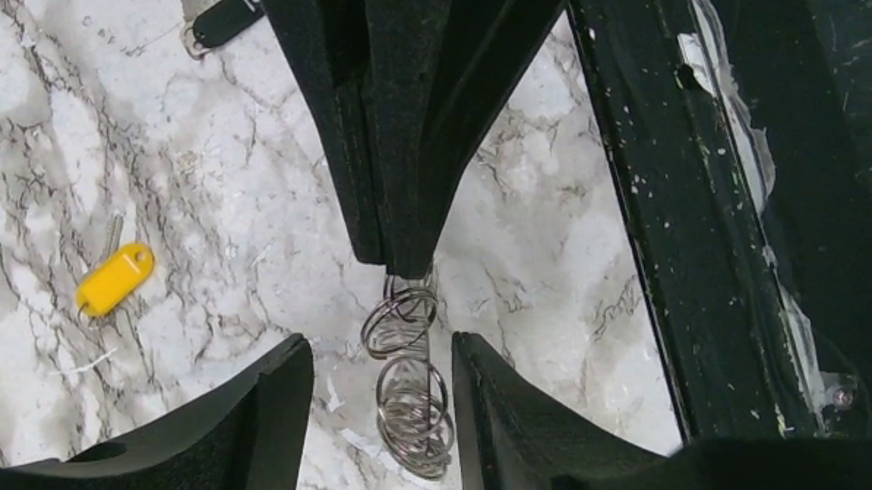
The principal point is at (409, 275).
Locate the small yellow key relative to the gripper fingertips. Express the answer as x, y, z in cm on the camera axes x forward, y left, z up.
(16.4, 15.2, 1.8)
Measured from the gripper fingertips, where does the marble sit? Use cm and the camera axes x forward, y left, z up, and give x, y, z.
(17.9, 18.3, 10.9)
